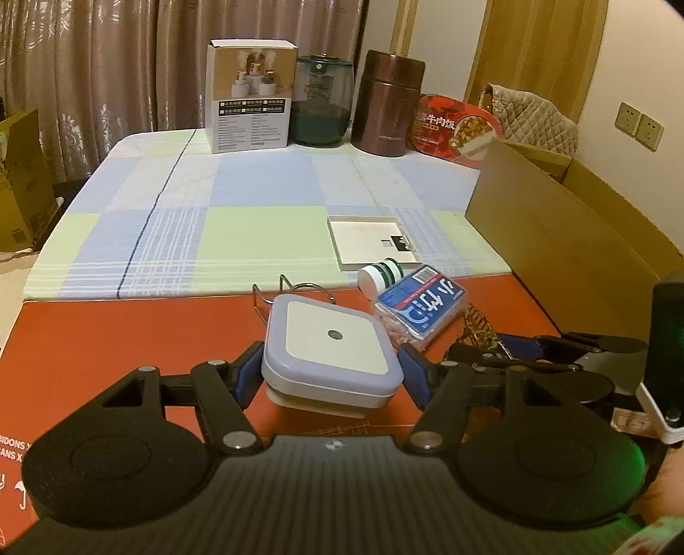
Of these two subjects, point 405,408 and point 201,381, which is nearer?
point 201,381

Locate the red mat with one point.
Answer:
(107, 337)

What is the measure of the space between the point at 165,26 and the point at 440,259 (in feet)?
4.237

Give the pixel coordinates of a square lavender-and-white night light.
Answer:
[334,346]

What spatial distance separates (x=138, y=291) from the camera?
0.823 feet

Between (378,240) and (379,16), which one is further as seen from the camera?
(379,16)

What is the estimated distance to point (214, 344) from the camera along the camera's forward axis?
22.9 centimetres

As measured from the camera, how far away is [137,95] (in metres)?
1.037

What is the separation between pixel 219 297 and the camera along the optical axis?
264 mm

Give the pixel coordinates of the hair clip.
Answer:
(479, 325)

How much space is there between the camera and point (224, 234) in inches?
12.85

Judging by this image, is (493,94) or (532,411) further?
(493,94)

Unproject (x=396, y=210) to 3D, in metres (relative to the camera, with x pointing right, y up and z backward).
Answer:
(0.083, 0.082, -0.413)

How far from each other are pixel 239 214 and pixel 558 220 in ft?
1.164

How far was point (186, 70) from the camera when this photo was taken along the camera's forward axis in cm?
100.8

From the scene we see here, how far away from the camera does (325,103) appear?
19.12 inches

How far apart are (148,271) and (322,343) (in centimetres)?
22.0

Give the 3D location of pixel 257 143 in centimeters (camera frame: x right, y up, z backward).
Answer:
(-12.7, 21.4, -48.9)

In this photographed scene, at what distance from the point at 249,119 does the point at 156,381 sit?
473 mm

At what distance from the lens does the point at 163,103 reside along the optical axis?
1051mm
